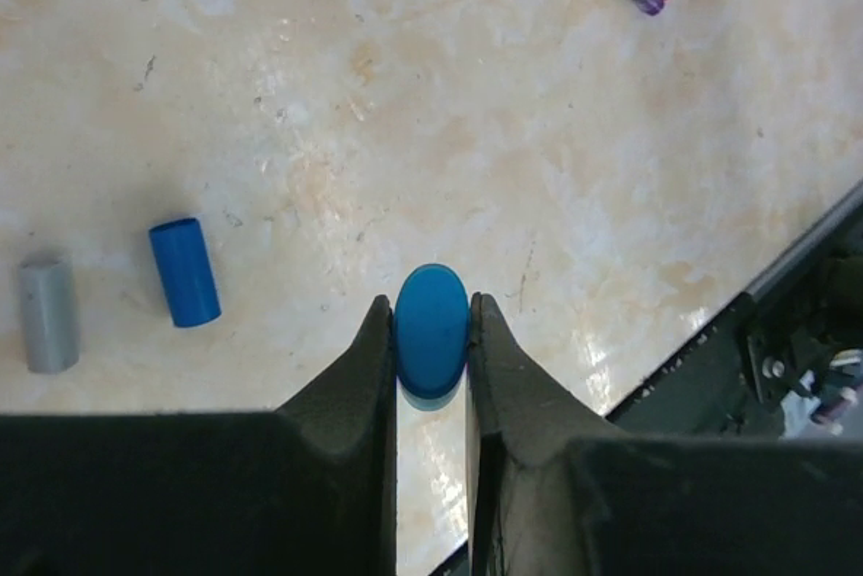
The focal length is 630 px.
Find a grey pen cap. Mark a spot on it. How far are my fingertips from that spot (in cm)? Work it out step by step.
Where the fingertips would meet: pixel (438, 309), depth ≈ 14.9 cm
Grey pen cap: pixel (48, 299), depth ≈ 17.1 cm
Ahead = object depth - fingertip depth = 17.1 - 14.9 = 2.2 cm
Right of the fingertips ≈ -10.7 cm
Down from the fingertips ≈ 0.0 cm
Total distance = sqrt(ahead^2 + right^2 + down^2) = sqrt(2.2^2 + (-10.7)^2 + 0.0^2) = 10.9 cm
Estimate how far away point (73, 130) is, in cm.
17.8
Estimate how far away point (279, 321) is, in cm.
22.0
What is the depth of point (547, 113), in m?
0.277
